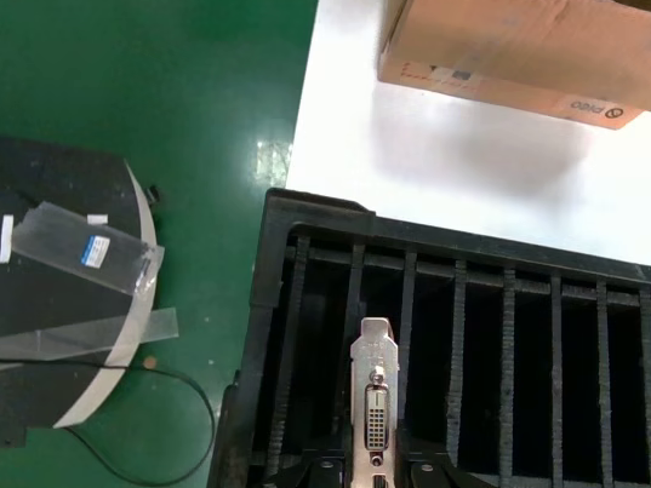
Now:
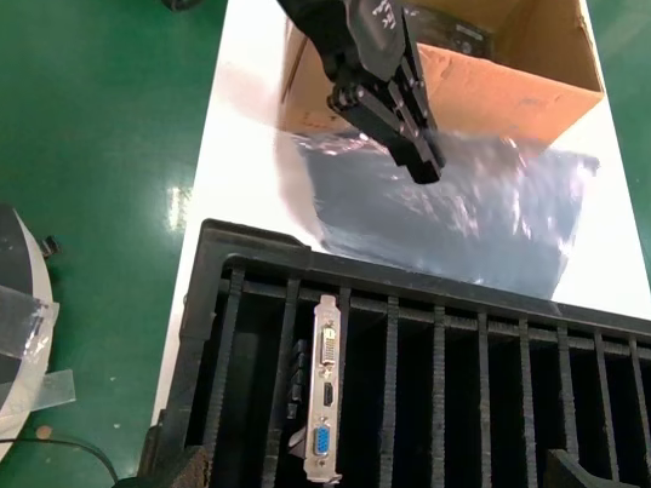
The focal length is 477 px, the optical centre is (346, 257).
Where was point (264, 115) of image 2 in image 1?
[365, 67]
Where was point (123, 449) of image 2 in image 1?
[216, 384]
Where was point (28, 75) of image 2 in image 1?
[133, 32]
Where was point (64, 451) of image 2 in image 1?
[167, 380]
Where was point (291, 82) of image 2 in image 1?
[393, 31]
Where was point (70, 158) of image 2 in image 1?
[170, 111]
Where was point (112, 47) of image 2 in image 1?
[207, 1]
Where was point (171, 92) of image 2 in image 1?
[262, 45]
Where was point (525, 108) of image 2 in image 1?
[648, 54]
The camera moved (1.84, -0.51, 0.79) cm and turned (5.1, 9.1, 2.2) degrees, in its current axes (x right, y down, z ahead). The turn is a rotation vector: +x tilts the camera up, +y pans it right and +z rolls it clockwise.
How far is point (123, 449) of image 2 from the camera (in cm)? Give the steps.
Same point in image 1: (216, 384)
Lens distortion: small
Corrected for the turn = (216, 384) rotated by (-5.1, -9.1, -2.2) degrees = (131, 447)
Disparity in x = 131 - 123 = 8 px, too small to triangulate
Depth ≈ 97.3 cm
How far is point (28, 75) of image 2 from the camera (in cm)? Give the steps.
Same point in image 1: (133, 32)
Lens distortion: small
Corrected for the turn = (133, 32) rotated by (-5.1, -9.1, -2.2) degrees = (36, 75)
Disparity in x = 36 - 28 = 8 px, too small to triangulate
Depth ≈ 118.3 cm
